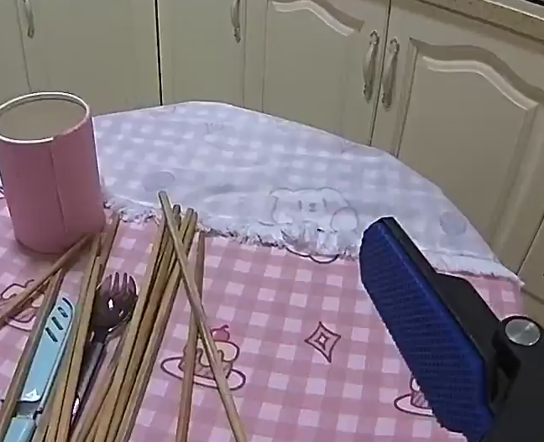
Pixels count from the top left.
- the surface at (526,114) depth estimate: 785 millimetres.
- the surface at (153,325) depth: 353 millimetres.
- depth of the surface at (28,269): 380 millimetres.
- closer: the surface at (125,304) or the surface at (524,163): The surface at (125,304).
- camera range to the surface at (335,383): 332 millimetres.
